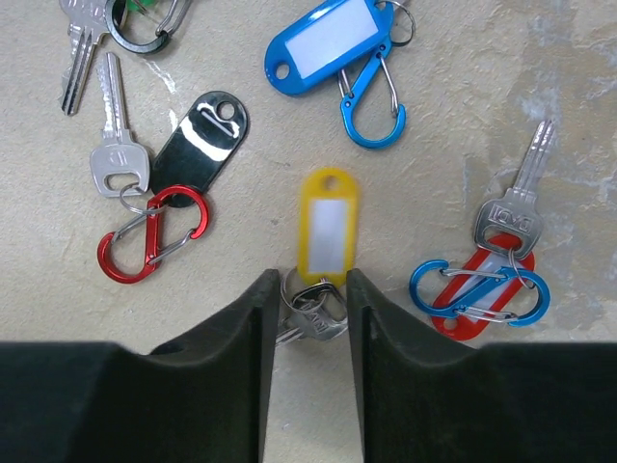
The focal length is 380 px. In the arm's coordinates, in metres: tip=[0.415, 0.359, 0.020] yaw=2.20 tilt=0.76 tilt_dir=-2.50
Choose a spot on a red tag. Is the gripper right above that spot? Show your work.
Red tag: pixel (459, 329)
Where the gripper would land: (312, 275)
Offset right in the image: about 0.060 m
Offset up in the image: about -0.023 m
Image right, in the arm's axes = (cos(yaw), sin(yaw)) = (cos(2.20), sin(2.20)) = (-0.589, 0.808)
Image up, in the arm's axes = (-sin(yaw), cos(yaw)) = (-0.808, -0.589)
Move = offset right * image right + offset up * image up = 0.060 * (-0.589, 0.808) + (-0.023) * (-0.808, -0.589) = (-0.017, 0.062) m
Target = tip + move = (0.415, 0.359) + (-0.017, 0.062) = (0.398, 0.421) m
Length of the move = sqrt((-0.017)^2 + 0.062^2) = 0.064 m
Lined up (within 0.02 m)? 0.064 >= 0.02, so no
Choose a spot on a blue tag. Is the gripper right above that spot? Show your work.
Blue tag: pixel (333, 37)
Where the gripper would land: (312, 275)
Offset right in the image: about 0.009 m
Offset up in the image: about 0.085 m
Image right, in the arm's axes = (cos(yaw), sin(yaw)) = (cos(2.20), sin(2.20)) = (-0.589, 0.808)
Image up, in the arm's axes = (-sin(yaw), cos(yaw)) = (-0.808, -0.589)
Move = offset right * image right + offset up * image up = 0.009 * (-0.589, 0.808) + 0.085 * (-0.808, -0.589) = (-0.074, -0.043) m
Target = tip + move = (0.415, 0.359) + (-0.074, -0.043) = (0.341, 0.316) m
Length of the move = sqrt((-0.074)^2 + (-0.043)^2) = 0.086 m
Lined up (within 0.02 m)? 0.086 >= 0.02, so no
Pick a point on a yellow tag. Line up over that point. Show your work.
Yellow tag: pixel (326, 226)
Where the gripper would land: (312, 275)
Offset right in the image: about 0.006 m
Offset up in the image: about 0.020 m
Image right, in the arm's axes = (cos(yaw), sin(yaw)) = (cos(2.20), sin(2.20)) = (-0.589, 0.808)
Image up, in the arm's axes = (-sin(yaw), cos(yaw)) = (-0.808, -0.589)
Move = offset right * image right + offset up * image up = 0.006 * (-0.589, 0.808) + 0.020 * (-0.808, -0.589) = (-0.020, -0.007) m
Target = tip + move = (0.415, 0.359) + (-0.020, -0.007) = (0.395, 0.352) m
Length of the move = sqrt((-0.020)^2 + (-0.007)^2) = 0.021 m
Lined up before moving (within 0.02 m)? 0.021 >= 0.02, so no
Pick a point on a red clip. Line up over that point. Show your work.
Red clip: pixel (149, 236)
Where the gripper would land: (312, 275)
Offset right in the image: about -0.062 m
Offset up in the image: about 0.017 m
Image right, in the arm's axes = (cos(yaw), sin(yaw)) = (cos(2.20), sin(2.20)) = (-0.589, 0.808)
Image up, in the arm's axes = (-sin(yaw), cos(yaw)) = (-0.808, -0.589)
Move = offset right * image right + offset up * image up = -0.062 * (-0.589, 0.808) + 0.017 * (-0.808, -0.589) = (0.023, -0.060) m
Target = tip + move = (0.415, 0.359) + (0.023, -0.060) = (0.438, 0.299) m
Length of the move = sqrt(0.023^2 + (-0.060)^2) = 0.064 m
Lined up before moving (within 0.02 m)? 0.064 >= 0.02, so no
